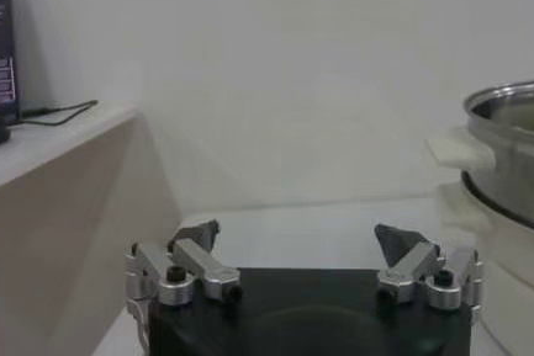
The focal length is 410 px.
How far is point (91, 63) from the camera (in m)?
0.71
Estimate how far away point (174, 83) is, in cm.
70.3
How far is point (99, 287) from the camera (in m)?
0.80
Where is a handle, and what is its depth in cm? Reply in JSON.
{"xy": [460, 152], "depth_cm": 34.1}
